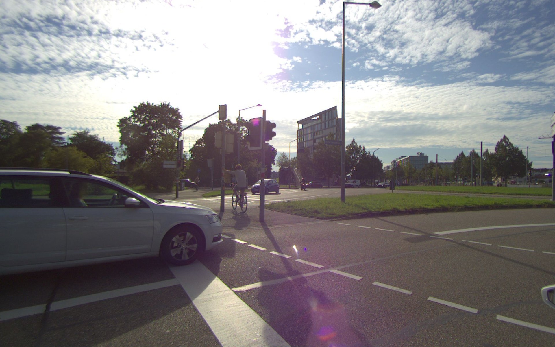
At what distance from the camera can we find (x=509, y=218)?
9.72 meters

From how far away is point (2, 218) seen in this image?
340 centimetres

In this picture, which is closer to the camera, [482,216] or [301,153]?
[482,216]

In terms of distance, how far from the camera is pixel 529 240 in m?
6.58

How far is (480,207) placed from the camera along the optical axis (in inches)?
509

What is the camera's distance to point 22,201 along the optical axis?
165 inches

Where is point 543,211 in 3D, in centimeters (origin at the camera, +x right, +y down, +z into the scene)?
(1095, 144, 1182)

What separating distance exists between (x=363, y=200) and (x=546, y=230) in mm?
6560

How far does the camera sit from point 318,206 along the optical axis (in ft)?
37.9

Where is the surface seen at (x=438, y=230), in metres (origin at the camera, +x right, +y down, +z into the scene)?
(4.25, 1.41, 7.61)

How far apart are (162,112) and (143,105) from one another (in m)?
4.91

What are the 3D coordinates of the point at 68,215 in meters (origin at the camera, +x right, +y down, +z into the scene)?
(-2.79, 0.51, 3.78)

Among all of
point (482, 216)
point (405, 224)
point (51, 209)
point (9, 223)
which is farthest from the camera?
point (482, 216)

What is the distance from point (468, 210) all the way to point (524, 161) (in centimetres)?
8978

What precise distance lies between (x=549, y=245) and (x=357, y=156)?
71.0 m

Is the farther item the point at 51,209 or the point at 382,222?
the point at 382,222

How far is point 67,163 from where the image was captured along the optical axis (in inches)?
2570

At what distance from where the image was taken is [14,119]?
73731 mm

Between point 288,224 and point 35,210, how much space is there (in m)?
5.87

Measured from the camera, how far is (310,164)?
2536 inches

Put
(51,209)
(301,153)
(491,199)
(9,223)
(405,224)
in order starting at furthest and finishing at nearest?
(301,153), (491,199), (405,224), (51,209), (9,223)

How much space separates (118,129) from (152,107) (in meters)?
9.30

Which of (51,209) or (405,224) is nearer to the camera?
(51,209)
